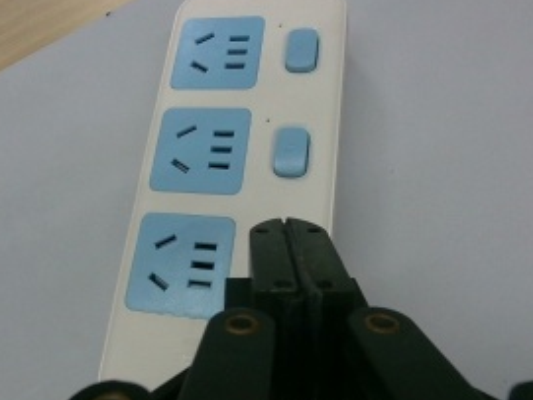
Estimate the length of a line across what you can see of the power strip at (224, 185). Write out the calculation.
True size ≈ 7.0 cm
Opposite edges: (141, 168), (332, 208)
Size in pixels = √((332 − 141)² + (208 − 168)²) = 195 px
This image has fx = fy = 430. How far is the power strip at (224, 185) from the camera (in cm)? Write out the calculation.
Distance = focal length × true size ÷ size in pixels = 430 × 7.0 ÷ 195 = 15.4 cm
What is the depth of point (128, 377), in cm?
13.3
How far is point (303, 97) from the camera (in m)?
0.15
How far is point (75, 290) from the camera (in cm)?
17.8
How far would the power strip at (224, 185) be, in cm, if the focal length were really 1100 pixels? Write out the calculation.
Distance = focal length × true size ÷ size in pixels = 1100 × 7.0 ÷ 195 = 39.5 cm
